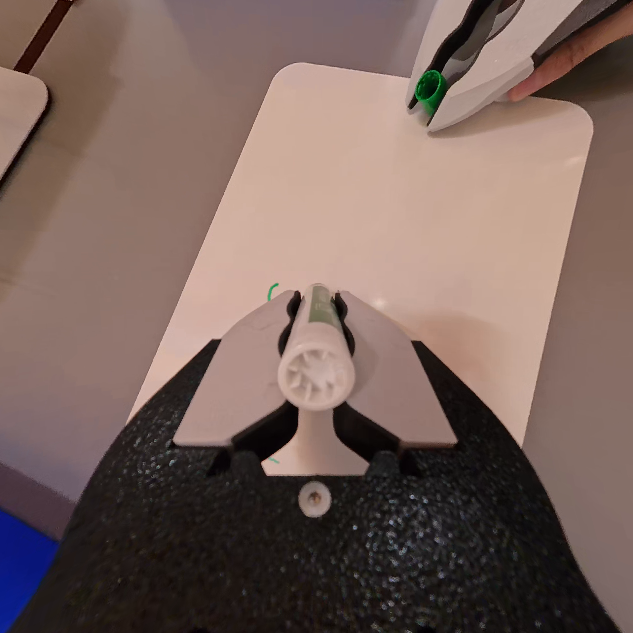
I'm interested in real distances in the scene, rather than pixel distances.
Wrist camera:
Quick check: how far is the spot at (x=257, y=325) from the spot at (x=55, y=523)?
approximately 210 mm
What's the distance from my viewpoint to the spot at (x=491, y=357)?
approximately 159 mm
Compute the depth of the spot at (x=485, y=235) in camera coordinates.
approximately 172 mm
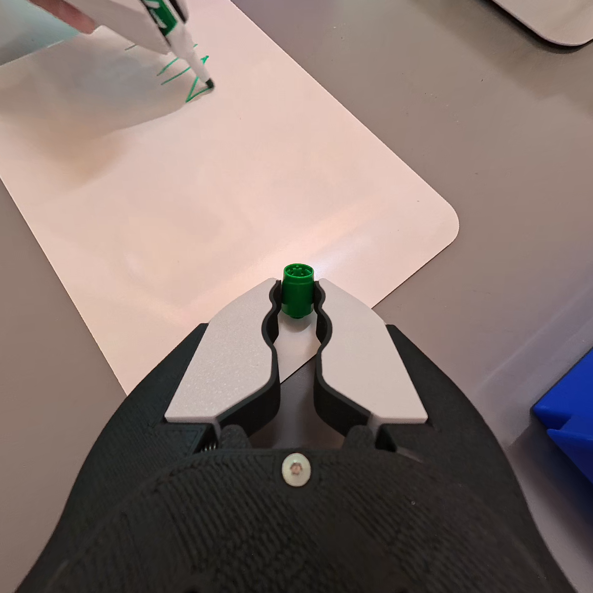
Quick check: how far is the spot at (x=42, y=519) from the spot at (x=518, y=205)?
approximately 330 mm
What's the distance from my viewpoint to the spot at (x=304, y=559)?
approximately 39 mm
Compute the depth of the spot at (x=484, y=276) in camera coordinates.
approximately 160 mm
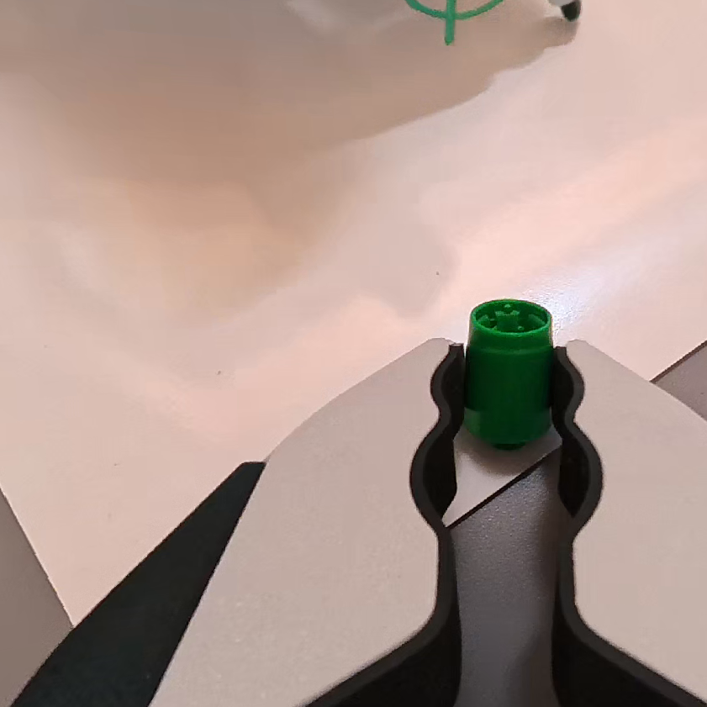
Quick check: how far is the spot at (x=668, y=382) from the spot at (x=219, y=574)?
approximately 102 mm
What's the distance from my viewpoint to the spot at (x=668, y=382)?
approximately 137 mm
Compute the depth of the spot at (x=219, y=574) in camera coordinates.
approximately 82 mm
